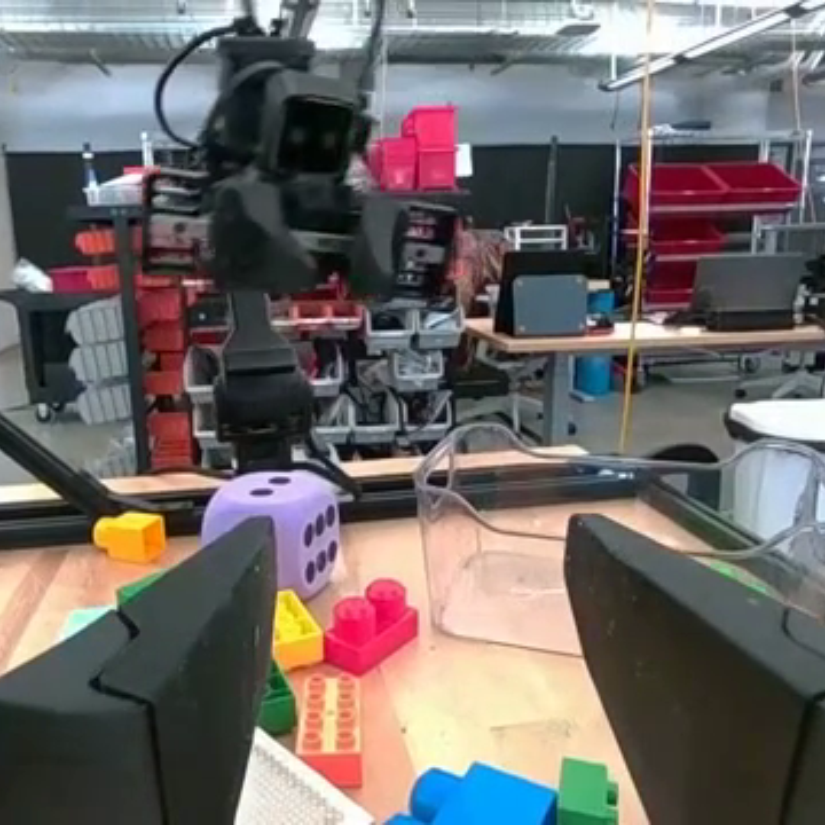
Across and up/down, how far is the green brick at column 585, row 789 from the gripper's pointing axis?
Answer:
right by 88 mm, down by 199 mm
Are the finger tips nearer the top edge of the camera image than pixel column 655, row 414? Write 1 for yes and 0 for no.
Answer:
0
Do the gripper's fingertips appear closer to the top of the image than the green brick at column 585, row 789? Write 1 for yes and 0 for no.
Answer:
1
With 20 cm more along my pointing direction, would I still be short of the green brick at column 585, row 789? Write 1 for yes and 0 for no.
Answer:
0
